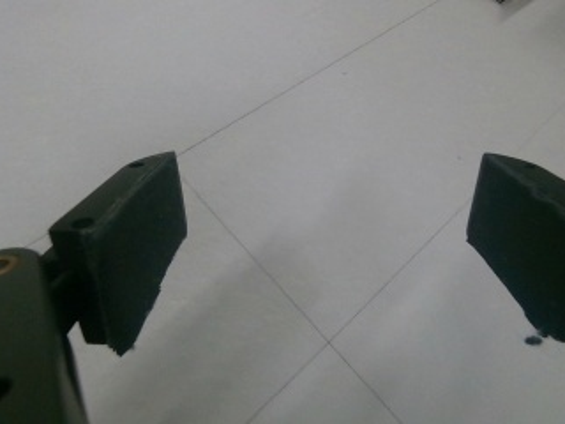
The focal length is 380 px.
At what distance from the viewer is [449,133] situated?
0.574 ft

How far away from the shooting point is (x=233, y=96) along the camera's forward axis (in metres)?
0.176

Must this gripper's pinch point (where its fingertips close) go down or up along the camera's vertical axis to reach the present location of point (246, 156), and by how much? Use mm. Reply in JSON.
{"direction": "up", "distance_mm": 19}

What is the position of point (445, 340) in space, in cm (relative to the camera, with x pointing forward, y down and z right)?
(13.1, 4.5, 5.7)

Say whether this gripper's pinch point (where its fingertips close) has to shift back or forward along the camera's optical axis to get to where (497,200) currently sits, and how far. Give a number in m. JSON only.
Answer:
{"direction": "back", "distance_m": 0.017}

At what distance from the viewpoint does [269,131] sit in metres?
0.168

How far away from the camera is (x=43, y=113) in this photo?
0.164 m

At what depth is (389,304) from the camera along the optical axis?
0.446ft

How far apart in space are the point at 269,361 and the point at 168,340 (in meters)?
0.033

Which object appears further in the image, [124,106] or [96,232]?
[124,106]

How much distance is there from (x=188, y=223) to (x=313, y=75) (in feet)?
0.315

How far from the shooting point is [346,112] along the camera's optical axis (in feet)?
0.579

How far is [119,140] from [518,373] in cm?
17.4

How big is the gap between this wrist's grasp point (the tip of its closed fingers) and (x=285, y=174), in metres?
0.053

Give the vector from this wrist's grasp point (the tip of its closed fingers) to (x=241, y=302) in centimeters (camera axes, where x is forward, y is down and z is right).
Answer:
(2.6, 3.6, -2.4)

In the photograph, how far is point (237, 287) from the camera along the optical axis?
0.135 metres

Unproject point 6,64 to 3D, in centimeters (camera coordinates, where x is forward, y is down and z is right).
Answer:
(17.6, -6.6, -12.3)

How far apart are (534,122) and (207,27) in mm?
171

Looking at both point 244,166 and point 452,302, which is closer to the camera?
point 452,302

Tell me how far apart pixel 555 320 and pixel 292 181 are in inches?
4.08

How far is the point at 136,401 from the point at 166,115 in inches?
4.40

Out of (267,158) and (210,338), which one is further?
(267,158)

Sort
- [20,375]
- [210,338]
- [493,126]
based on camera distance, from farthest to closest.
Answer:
1. [493,126]
2. [210,338]
3. [20,375]

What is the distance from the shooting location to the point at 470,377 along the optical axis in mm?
126

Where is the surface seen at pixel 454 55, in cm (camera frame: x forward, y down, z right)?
(20.1, -8.4, 9.3)

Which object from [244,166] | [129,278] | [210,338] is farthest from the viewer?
[244,166]

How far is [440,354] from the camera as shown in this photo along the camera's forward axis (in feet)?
0.423
